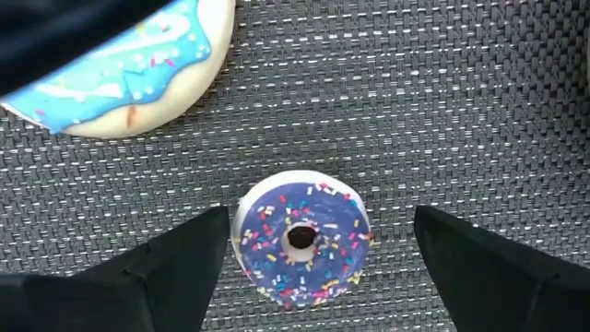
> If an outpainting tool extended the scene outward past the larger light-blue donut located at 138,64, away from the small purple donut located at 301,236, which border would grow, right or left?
left
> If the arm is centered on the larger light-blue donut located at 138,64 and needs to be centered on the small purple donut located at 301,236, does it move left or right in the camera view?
right
